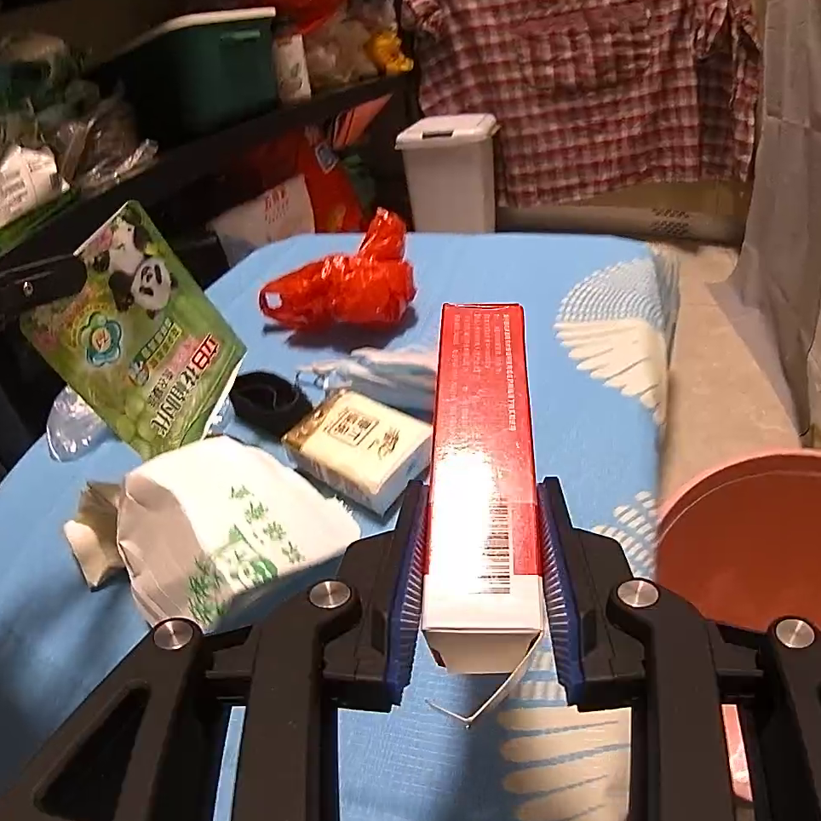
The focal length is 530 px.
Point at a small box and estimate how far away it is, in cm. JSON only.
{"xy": [484, 575], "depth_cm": 10.4}
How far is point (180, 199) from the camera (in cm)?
65.8
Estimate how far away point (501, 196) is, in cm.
124.4
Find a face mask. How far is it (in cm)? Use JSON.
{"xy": [399, 378], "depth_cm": 32.6}
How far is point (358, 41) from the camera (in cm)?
101.8
